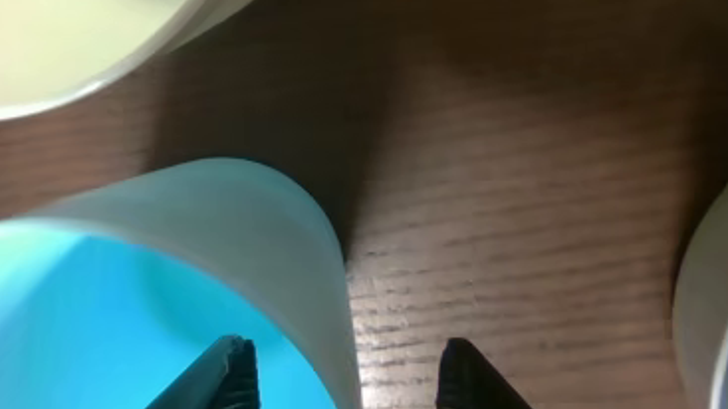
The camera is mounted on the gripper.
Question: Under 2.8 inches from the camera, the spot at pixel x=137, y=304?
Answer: nope

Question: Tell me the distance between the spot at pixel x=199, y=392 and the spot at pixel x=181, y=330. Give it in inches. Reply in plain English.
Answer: Estimated: 3.8 inches.

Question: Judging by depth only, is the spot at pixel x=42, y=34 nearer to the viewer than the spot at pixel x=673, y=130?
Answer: yep

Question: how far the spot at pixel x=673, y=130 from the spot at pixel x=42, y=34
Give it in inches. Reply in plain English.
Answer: About 5.3 inches, straight-line.

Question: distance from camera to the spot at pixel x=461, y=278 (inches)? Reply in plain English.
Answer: Close to 6.5 inches.

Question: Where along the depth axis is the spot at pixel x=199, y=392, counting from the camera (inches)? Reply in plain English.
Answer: That's 2.9 inches.

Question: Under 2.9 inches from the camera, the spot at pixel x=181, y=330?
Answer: nope

